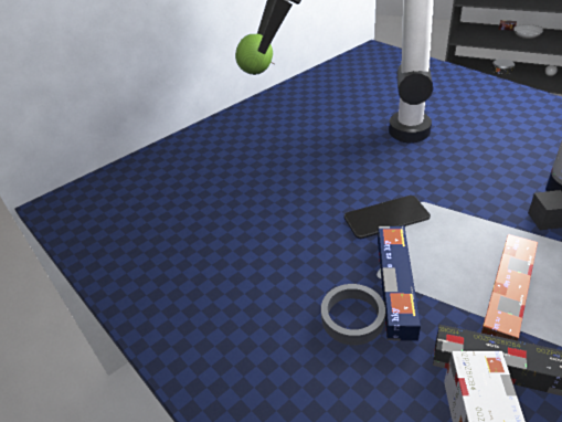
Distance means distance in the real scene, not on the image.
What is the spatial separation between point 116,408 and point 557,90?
1910mm

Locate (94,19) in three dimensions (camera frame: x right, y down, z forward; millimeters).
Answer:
(-364, -375, 953)

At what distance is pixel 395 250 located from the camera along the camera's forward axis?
30.63 inches

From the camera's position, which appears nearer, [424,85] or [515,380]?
[515,380]

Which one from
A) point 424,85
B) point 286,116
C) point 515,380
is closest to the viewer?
point 515,380

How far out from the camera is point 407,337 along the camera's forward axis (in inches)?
26.95

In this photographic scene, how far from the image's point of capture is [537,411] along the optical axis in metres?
0.597

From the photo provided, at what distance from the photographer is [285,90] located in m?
1.319

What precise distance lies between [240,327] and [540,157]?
0.717 metres

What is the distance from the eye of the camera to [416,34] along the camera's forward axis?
0.932m

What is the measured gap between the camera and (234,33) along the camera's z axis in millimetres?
1183

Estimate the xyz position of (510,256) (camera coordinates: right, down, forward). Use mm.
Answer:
(359, 71, 743)

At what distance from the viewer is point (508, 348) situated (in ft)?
2.044

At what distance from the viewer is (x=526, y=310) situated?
71.0 centimetres

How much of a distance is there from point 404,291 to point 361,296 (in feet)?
0.229

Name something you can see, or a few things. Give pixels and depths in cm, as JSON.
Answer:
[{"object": "phone", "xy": [385, 215], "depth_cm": 88.4}, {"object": "box", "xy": [510, 288], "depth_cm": 69.6}]

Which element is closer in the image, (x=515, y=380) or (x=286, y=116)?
(x=515, y=380)

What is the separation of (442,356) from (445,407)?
6.3 cm
